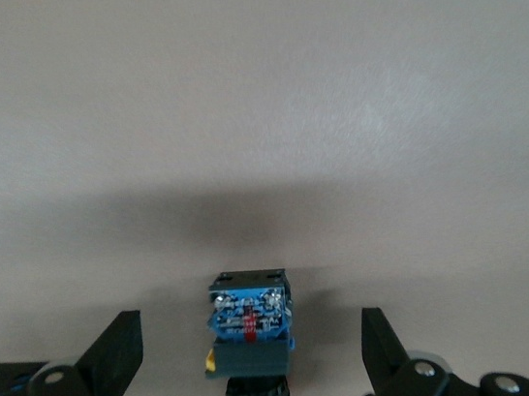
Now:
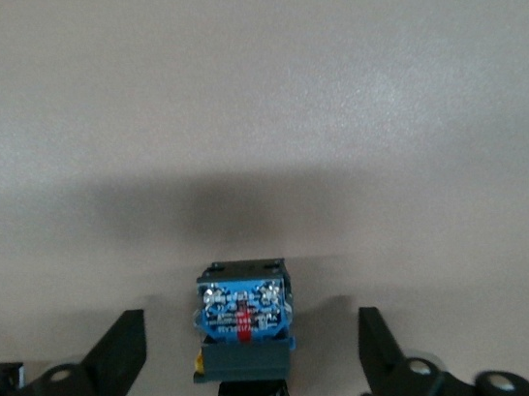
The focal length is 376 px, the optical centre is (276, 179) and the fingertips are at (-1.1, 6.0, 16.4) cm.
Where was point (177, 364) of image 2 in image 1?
[191, 362]
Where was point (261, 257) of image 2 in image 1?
[264, 267]
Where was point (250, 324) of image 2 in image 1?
[255, 327]
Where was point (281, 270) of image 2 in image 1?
[282, 279]
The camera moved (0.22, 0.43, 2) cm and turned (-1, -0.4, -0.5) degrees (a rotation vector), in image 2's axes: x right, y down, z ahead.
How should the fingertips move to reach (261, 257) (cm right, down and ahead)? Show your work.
Same point in image 1: (264, 267)
Lens distortion: small
With the camera's turn undone = (264, 267) rotated by (1, 0.4, 0.5) degrees = (266, 260)
Shift in x = 266 - 261 = 5 px, too small to triangulate
Depth: about 16.2 cm
Right of the camera = (x - centre x) * depth / focal length = (261 - 276) * 16.2 / 376 = -0.6 cm
Down from the camera = (y - centre y) * depth / focal length = (257 - 179) * 16.2 / 376 = 3.4 cm
Offset = (right, down, depth) - fingertips = (-0.6, 3.4, 16.2) - (-1.1, 6.0, 16.4) = (0.5, -2.6, -0.2) cm
Between the fingers? no
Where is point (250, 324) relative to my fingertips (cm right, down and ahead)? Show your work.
Same point in image 1: (255, 327)
Lens distortion: small
With the camera's turn undone = (255, 327) rotated by (1, 0.4, 0.5) degrees = (257, 319)
Shift in x = 257 - 250 = 7 px, too small to triangulate
Depth: about 13.9 cm
Right of the camera = (x - centre x) * depth / focal length = (250 - 276) * 13.9 / 376 = -1.0 cm
Down from the camera = (y - centre y) * depth / focal length = (324 - 179) * 13.9 / 376 = 5.4 cm
Offset = (right, down, depth) - fingertips = (-1.0, 5.4, 13.9) - (-1.1, 6.0, 16.4) = (0.1, -0.6, -2.5) cm
Between the fingers? yes
